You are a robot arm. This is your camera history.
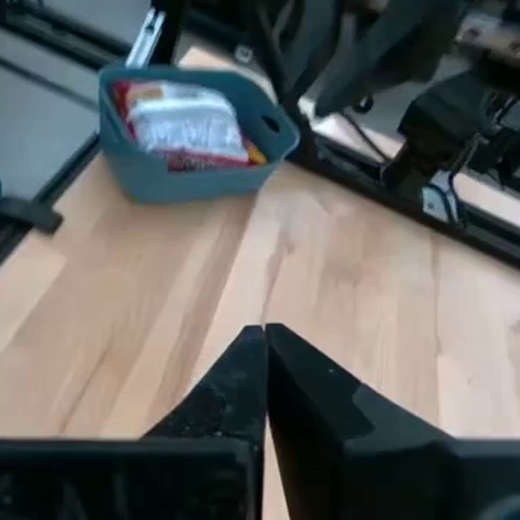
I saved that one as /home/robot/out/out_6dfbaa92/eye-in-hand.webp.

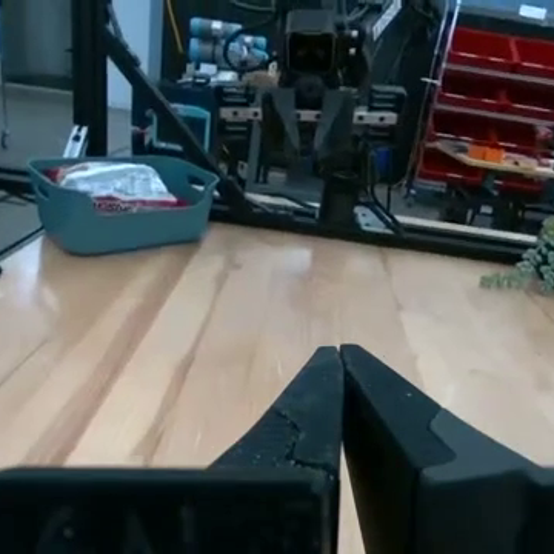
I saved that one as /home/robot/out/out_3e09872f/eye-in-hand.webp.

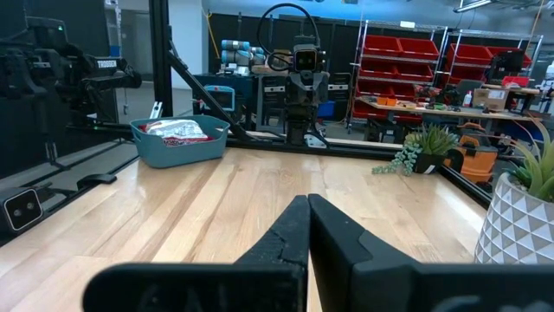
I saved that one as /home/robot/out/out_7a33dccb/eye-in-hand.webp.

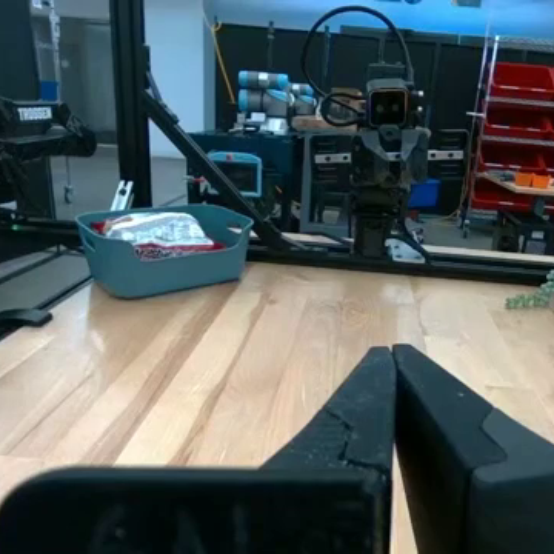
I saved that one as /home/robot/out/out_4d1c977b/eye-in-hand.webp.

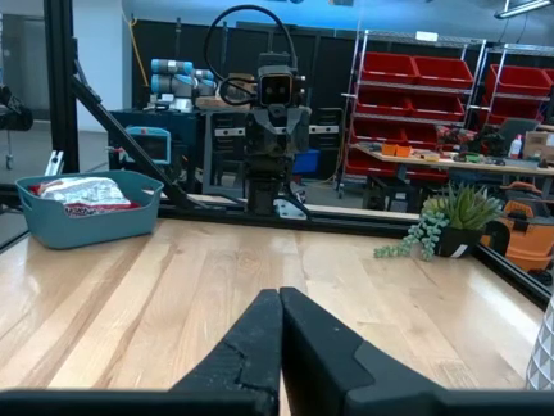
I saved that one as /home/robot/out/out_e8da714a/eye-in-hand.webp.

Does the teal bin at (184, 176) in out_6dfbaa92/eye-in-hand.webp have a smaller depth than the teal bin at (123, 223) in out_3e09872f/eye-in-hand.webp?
yes
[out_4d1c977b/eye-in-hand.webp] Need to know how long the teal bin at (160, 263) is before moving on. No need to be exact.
around 195mm
